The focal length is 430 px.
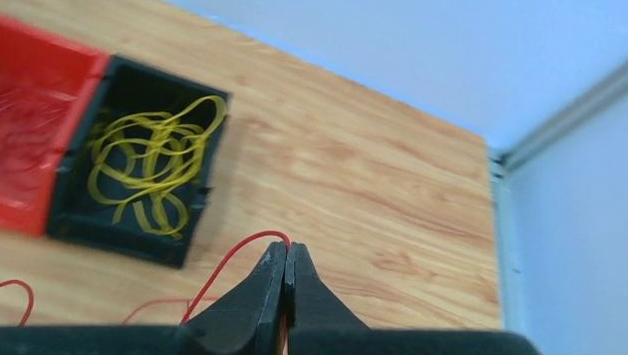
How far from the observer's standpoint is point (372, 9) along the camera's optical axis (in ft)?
1.864

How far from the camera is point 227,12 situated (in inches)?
23.61

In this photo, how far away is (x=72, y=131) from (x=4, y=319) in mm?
164

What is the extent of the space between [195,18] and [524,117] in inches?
20.08

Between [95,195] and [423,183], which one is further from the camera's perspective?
[423,183]

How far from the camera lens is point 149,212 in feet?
1.399

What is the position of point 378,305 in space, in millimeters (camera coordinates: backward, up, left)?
(-479, -144, -73)

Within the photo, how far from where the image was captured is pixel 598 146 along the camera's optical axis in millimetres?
585

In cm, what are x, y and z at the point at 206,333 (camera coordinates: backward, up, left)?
(-7.1, -2.6, 1.8)

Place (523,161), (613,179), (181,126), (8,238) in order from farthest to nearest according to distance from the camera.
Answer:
(523,161) > (613,179) > (181,126) > (8,238)

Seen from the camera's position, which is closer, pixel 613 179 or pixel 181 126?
pixel 181 126

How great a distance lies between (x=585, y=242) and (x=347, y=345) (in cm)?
62.8

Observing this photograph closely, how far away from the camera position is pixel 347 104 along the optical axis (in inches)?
24.68

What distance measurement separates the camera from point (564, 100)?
638 millimetres

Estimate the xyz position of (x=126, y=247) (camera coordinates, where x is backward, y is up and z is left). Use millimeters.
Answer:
(-373, -62, 165)

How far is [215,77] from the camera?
1.833 feet

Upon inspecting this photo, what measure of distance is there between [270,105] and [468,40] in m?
0.278

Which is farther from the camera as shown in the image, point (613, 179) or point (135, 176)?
point (613, 179)

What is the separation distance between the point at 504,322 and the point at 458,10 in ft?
1.313

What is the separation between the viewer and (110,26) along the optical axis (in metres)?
0.536

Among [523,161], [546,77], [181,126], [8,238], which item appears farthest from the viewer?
[523,161]

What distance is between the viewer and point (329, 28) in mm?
598

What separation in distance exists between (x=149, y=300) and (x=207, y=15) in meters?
0.403
